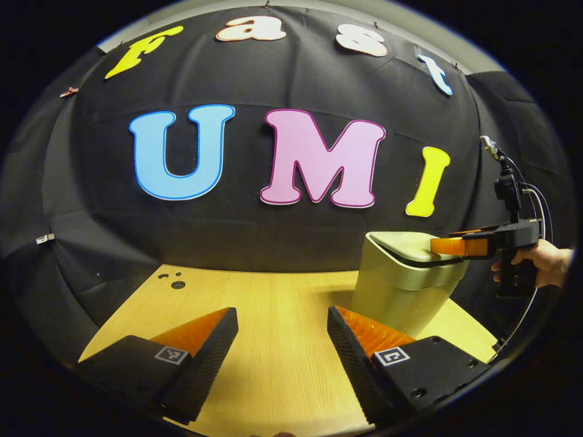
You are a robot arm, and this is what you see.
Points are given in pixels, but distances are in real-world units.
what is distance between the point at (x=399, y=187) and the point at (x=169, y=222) 754 millimetres.
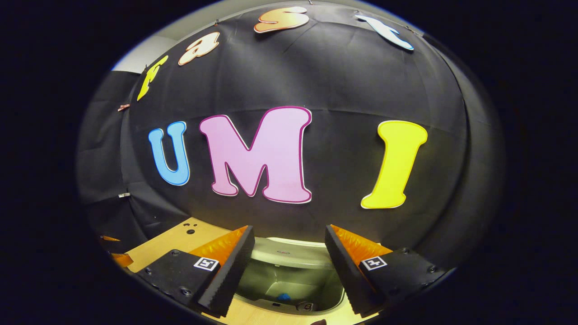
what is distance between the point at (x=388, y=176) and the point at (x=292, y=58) 447 millimetres.
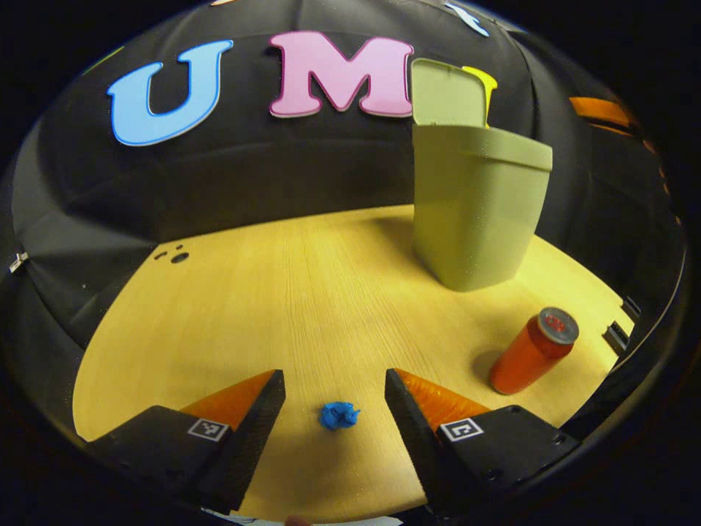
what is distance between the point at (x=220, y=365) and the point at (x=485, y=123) 717 millimetres.
